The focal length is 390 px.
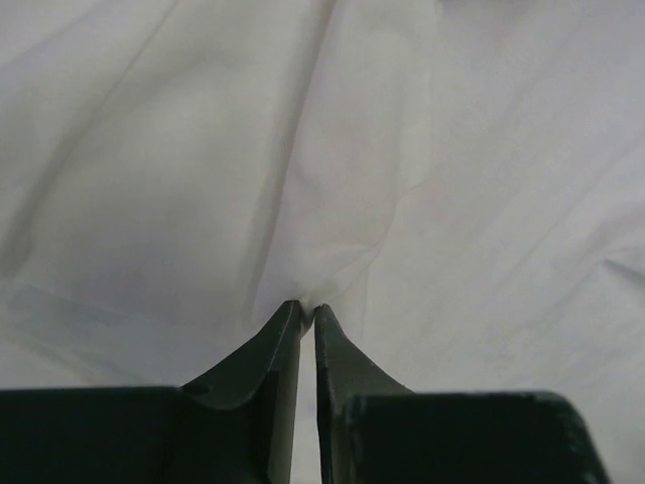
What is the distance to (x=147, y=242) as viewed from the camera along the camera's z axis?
0.149 meters

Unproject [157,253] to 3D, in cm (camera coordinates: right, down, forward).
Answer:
(-6.6, 0.3, 15.1)

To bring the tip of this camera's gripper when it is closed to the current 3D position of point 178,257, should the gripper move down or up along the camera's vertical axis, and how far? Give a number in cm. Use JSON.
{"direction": "up", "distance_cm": 2.0}

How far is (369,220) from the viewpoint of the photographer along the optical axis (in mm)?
170

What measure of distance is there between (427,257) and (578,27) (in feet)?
0.400

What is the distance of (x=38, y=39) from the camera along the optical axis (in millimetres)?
118

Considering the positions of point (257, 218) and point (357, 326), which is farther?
point (357, 326)

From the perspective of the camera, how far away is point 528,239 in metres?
0.208

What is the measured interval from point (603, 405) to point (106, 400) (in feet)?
1.165

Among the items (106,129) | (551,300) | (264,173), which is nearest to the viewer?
(106,129)

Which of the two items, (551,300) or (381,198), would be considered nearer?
(381,198)

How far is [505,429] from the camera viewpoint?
0.032 m

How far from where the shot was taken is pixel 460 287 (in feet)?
0.670

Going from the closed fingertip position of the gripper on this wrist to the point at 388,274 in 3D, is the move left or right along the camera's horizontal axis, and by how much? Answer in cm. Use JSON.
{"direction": "right", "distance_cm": 3.6}

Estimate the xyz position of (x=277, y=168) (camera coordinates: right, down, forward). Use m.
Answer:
(-0.020, -0.030, 0.154)

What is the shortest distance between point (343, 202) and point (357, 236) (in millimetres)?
17

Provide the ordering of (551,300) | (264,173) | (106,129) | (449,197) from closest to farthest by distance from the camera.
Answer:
(106,129)
(264,173)
(449,197)
(551,300)

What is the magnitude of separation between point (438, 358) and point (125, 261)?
165mm

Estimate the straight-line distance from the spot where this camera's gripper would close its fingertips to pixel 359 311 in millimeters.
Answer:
46

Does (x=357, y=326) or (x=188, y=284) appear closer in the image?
(x=188, y=284)

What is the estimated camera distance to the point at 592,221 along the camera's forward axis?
0.217 meters

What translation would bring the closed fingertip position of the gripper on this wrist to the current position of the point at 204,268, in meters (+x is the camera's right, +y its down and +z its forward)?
(-0.042, -0.015, 0.011)

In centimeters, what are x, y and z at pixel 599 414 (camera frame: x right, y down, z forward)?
(20.3, 12.7, 29.2)

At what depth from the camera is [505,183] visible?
190 millimetres

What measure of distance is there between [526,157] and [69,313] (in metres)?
0.210

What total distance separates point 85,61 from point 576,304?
0.897 ft

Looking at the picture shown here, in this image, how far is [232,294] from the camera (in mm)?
167
